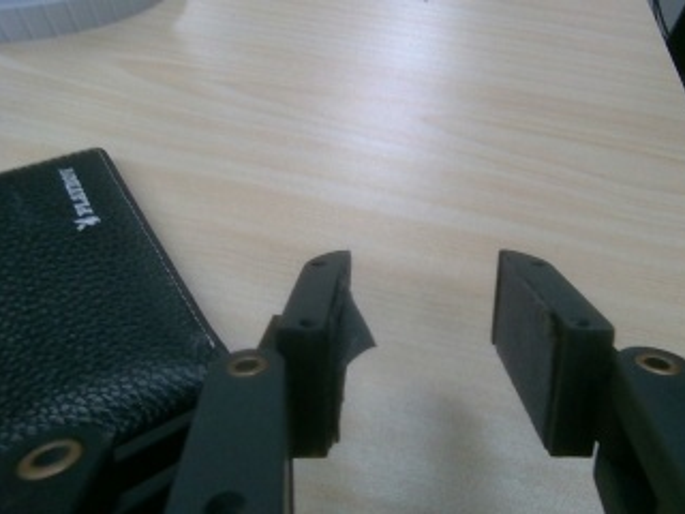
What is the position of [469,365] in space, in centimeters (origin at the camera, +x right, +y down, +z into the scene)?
(3.6, 3.1, 12.9)

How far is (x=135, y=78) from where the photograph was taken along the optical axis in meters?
0.21

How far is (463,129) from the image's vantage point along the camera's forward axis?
0.631 feet

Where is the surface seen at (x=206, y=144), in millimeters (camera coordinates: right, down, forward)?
(-52, -43, 184)

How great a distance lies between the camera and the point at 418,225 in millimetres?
159

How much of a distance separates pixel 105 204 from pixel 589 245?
0.515 feet

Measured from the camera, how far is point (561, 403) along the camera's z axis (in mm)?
70

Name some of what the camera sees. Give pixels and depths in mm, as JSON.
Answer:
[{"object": "wallet", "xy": [46, 311], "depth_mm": 120}]

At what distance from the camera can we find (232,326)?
0.438 feet

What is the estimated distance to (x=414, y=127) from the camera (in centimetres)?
19.3

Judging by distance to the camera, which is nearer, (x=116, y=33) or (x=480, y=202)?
(x=480, y=202)

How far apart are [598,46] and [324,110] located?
16.3 cm

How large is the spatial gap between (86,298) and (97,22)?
0.18 m

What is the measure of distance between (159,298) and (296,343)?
65 millimetres

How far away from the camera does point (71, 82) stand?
0.693ft

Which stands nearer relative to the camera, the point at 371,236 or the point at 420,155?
the point at 371,236

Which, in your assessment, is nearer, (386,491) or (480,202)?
(386,491)

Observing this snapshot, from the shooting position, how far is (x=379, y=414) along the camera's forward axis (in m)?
0.12
